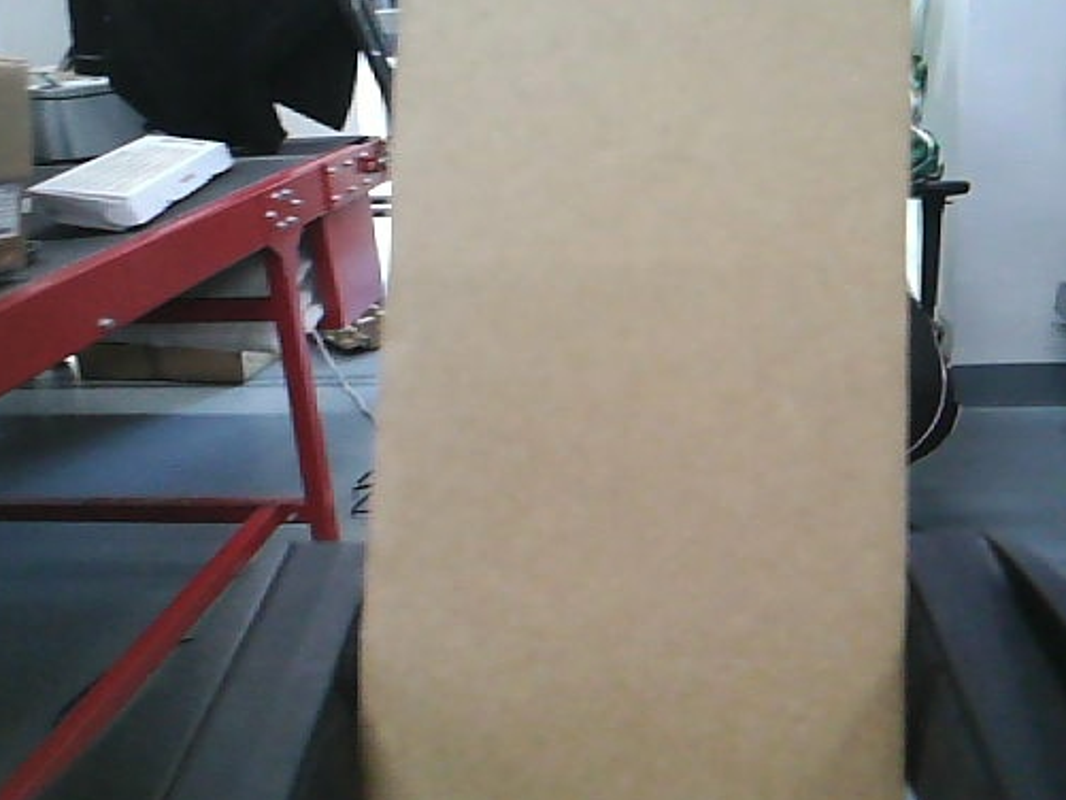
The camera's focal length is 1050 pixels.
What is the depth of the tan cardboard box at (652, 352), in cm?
8.9
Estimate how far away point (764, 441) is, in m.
0.087
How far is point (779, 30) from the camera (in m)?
0.091
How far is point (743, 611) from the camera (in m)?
0.086
